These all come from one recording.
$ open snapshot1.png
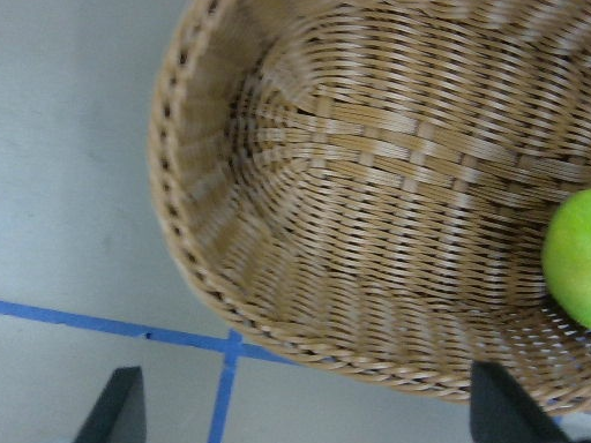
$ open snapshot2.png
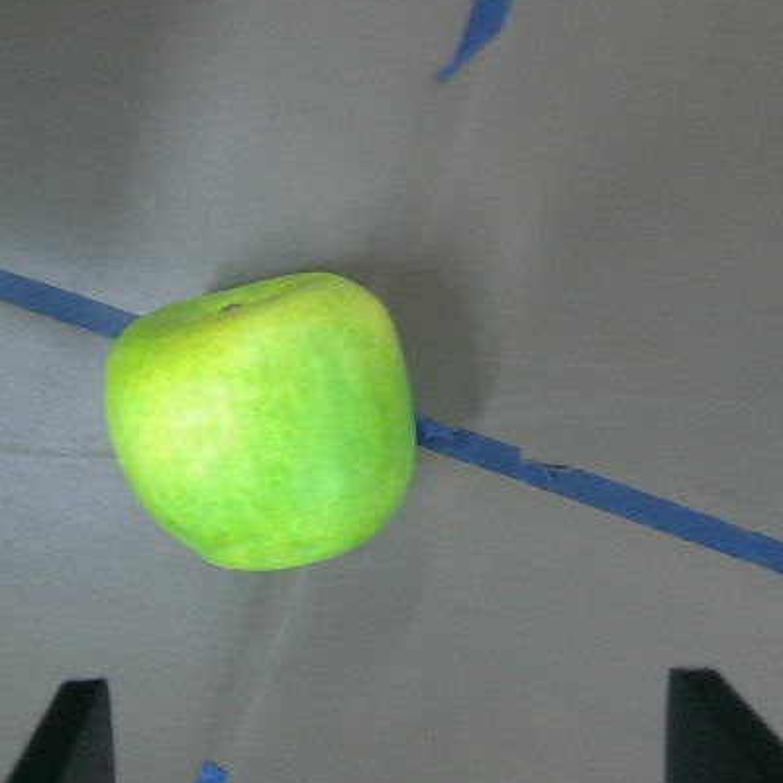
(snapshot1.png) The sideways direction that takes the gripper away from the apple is left.
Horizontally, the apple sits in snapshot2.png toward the left.
